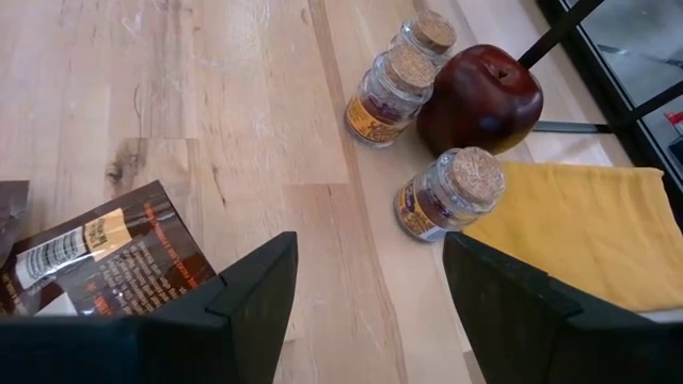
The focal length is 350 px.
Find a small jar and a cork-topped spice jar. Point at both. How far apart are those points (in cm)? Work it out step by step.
Small jar: at (451, 193), depth ~ 17.6 cm
Cork-topped spice jar: at (428, 31), depth ~ 21.5 cm
Offset in the image plane ~ 10.1 cm
Depth offset = 21.5 - 17.6 = 3.9 cm
Total distance = sqrt(offset in the image plane**2 + depth offset**2) = sqrt(10.1**2 + 3.9**2) = 10.8 cm
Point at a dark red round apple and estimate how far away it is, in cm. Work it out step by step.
Position in the image: (480, 112)
Edge pixels: (440, 71), (513, 145)
Span in pixels = sqrt((513 - 440)**2 + (145 - 71)**2) = 104 px
Actual span ~ 6.3 cm
Depth = focal length * actual span / span in pixels = 350 * 6.3 / 104 = 21.2 cm
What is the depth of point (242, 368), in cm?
6.3
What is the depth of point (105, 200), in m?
0.165
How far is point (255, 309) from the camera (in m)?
0.069
